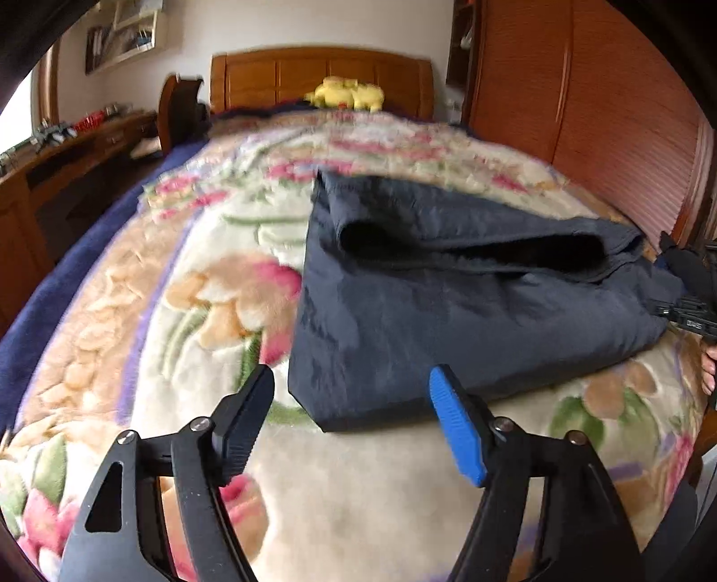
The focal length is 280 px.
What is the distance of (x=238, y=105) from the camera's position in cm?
120.2

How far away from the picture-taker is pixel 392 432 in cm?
15.7

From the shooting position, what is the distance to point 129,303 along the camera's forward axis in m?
0.219

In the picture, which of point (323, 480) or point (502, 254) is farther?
point (502, 254)

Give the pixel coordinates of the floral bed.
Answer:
[188, 286]

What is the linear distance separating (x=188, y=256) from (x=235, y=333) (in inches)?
5.79

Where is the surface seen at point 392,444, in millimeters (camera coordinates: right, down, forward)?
(24, 87, 151)

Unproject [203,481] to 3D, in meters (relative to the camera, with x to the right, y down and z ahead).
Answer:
(-0.036, 0.044, 0.050)

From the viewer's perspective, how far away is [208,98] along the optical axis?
1.147m

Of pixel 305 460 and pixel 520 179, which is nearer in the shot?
pixel 305 460

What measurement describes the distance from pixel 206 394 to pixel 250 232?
0.720ft

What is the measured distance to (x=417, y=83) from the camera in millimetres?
1337

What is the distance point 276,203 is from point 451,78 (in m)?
1.836

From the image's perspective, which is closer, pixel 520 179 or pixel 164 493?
pixel 164 493

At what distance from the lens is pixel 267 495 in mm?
117

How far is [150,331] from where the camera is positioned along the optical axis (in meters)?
0.198

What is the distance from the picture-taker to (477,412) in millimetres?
79

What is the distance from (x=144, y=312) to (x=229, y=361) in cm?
11.9
